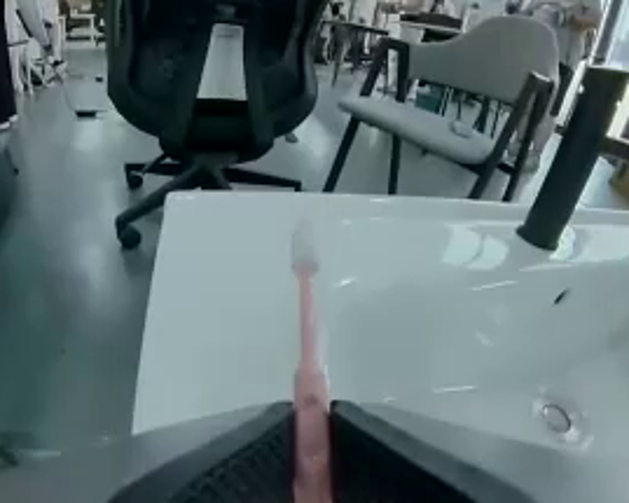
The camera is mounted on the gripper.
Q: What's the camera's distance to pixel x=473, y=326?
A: 11.0 in
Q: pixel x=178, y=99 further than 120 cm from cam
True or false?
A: false
